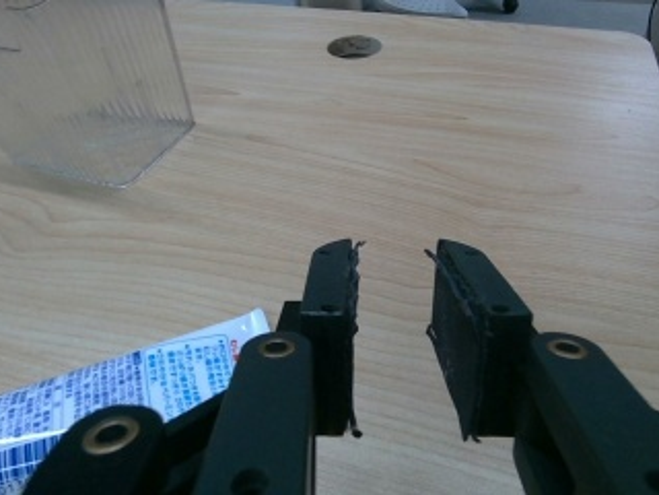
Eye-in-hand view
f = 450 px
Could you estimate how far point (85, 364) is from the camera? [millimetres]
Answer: It's about 198 millimetres away.
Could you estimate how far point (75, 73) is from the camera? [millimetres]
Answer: It's about 228 millimetres away.
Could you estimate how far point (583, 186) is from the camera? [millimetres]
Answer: It's about 249 millimetres away.
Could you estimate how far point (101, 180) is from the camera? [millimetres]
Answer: It's about 282 millimetres away.
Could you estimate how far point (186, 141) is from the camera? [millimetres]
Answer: It's about 311 millimetres away.
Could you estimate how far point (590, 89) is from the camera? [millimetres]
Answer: It's about 322 millimetres away.
